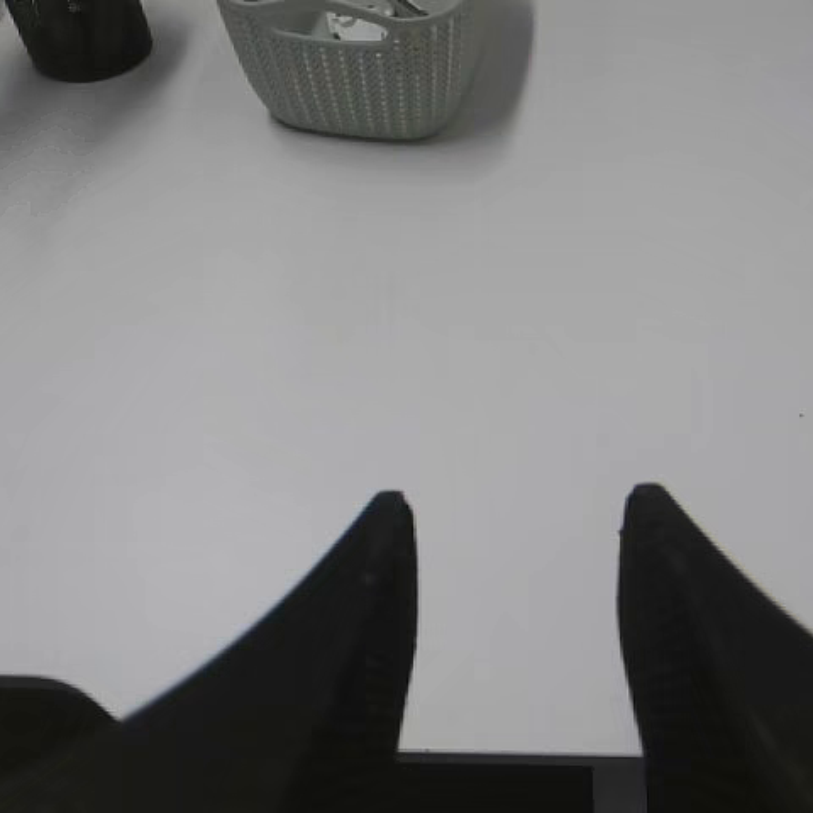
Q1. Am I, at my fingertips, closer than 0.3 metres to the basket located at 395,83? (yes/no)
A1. no

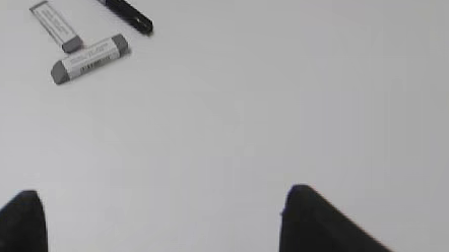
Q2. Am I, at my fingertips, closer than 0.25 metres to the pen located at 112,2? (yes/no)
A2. no

